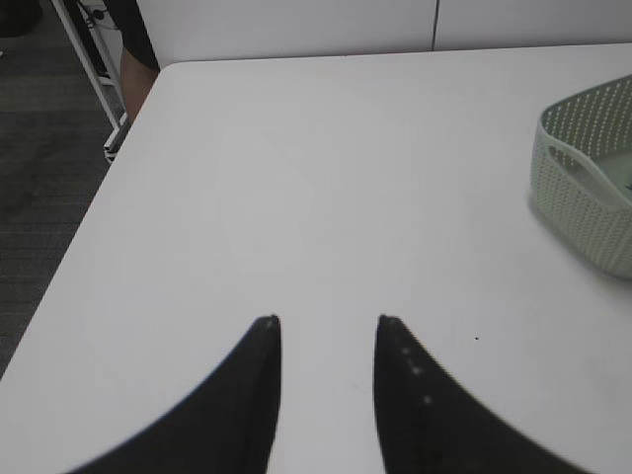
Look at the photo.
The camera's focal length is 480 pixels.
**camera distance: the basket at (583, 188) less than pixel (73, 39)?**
Yes.

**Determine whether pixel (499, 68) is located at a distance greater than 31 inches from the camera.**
No.

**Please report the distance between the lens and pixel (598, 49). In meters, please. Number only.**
0.609

